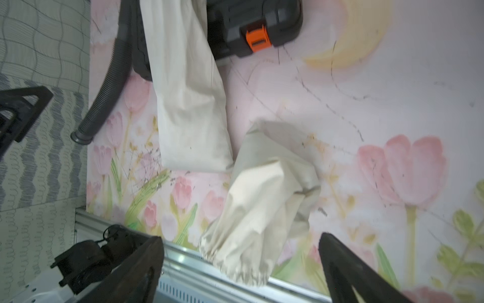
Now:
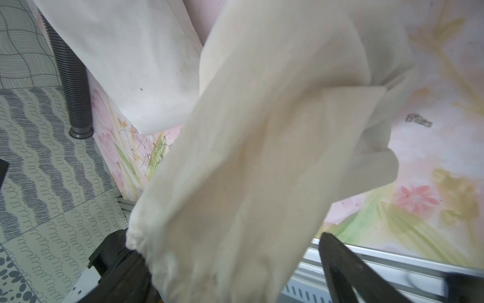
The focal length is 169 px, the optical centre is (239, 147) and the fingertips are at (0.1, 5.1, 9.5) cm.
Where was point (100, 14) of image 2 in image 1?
[186, 107]
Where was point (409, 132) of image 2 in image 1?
[318, 216]
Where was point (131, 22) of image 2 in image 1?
[201, 116]
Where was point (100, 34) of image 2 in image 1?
[183, 117]
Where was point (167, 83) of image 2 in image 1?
[207, 150]
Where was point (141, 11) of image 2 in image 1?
[208, 114]
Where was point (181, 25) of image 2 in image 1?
[223, 124]
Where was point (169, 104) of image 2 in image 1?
[201, 161]
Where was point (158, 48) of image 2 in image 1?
[209, 133]
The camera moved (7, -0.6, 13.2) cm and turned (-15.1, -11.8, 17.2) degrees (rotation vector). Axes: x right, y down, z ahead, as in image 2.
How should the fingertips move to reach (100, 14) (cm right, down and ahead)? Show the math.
Match in image 1: (186, 107)
Lens distortion: small
With the camera's turn undone = (186, 107) rotated by (15.1, 11.8, -17.2) degrees = (203, 73)
Parallax in x = 203 - 100 = 103 px
Pixels from centre = 203 - 239 = -36 px
Depth = (focal length * move right - pixels from centre * move ahead) / parallax = (169 * 7 - (-36) * 13.2) / 103 = (1183 - (-475.2)) / 103 = 1658.2 / 103 = 16.1 cm
Right of the camera ≈ -13.3 cm
Down from the camera ≈ -11.8 cm
Offset = (right, down, depth) - fingertips = (-13.3, -11.8, 16.1) - (0.1, 5.1, 9.5) = (-13.4, -16.9, 6.6) cm
Between the fingers? no
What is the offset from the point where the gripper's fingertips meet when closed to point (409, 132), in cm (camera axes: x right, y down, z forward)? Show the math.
Match in image 1: (318, 216)
Lens distortion: small, but non-square pixels can throw off triangulation
Depth ≈ 14.4 cm
Right of the camera = (x - centre x) * depth / focal length = (409 - 239) * 14.4 / 169 = 14.5 cm
Down from the camera = (y - centre y) * depth / focal length = (132 - 147) * 14.4 / 169 = -1.3 cm
Offset = (right, down, depth) - fingertips = (14.5, -1.3, 14.4) - (0.1, 5.1, 9.5) = (14.4, -6.4, 4.9) cm
Between the fingers? no
